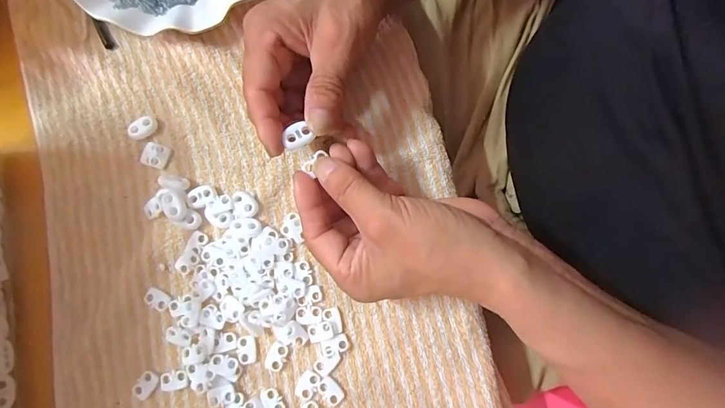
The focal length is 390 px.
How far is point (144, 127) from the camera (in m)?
0.302
